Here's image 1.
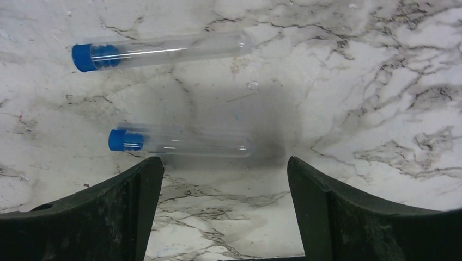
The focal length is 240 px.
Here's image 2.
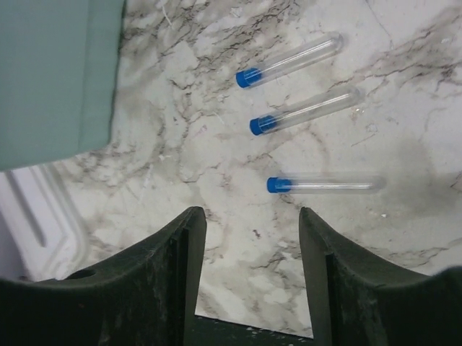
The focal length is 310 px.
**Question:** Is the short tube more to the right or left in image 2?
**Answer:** right

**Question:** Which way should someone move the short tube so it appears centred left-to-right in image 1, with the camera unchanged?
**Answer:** right

